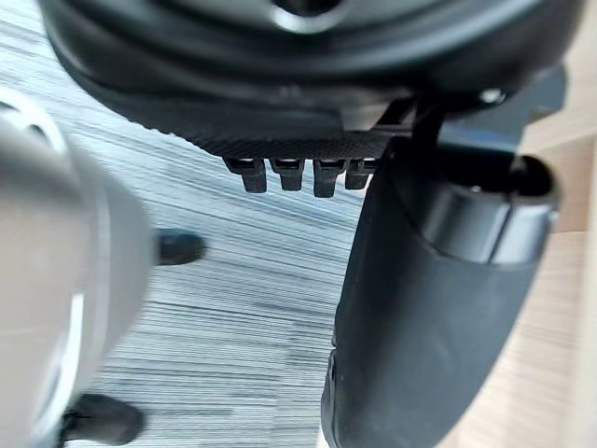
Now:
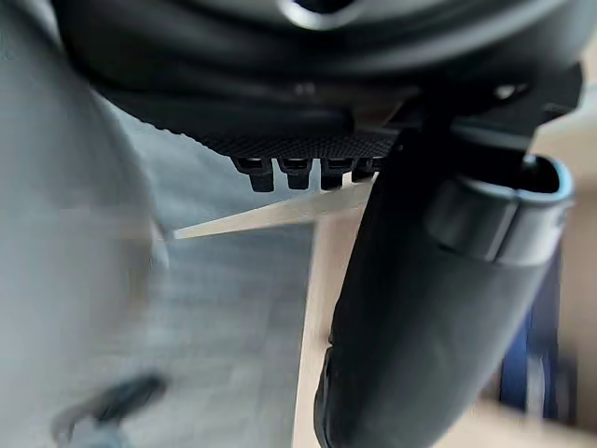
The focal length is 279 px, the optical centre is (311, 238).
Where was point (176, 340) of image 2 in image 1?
[186, 363]
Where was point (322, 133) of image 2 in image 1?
on the gripper
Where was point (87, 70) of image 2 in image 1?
on the gripper
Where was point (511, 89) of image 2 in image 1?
on the gripper
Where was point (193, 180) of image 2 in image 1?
[215, 180]
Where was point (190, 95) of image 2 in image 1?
on the gripper
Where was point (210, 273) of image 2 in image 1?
[230, 288]
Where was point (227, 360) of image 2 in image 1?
[245, 394]
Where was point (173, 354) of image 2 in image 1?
[182, 379]
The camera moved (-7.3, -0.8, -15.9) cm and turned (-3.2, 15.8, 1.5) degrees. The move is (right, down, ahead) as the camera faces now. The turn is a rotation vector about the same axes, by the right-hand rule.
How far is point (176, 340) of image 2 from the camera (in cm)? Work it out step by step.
Same point in image 1: (186, 363)
Lens distortion: small
Without the rotation = (186, 363) rotated by (3.2, -15.8, -1.5) degrees = (87, 370)
Parallax in x = 87 - 176 = -89 px
Pixels from centre = 87 - 311 = -224 px
Depth = (focal length * move right - pixels from centre * move ahead) / parallax = (279 * (-7.3) - (-224) * (-15.9)) / (-89) = (-2036.7 - 3561.6) / (-89) = -5598.3 / (-89) = 62.9 cm
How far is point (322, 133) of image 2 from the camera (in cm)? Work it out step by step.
Same point in image 1: it moves with the camera, so can't triangulate
Estimated depth: about 6.1 cm
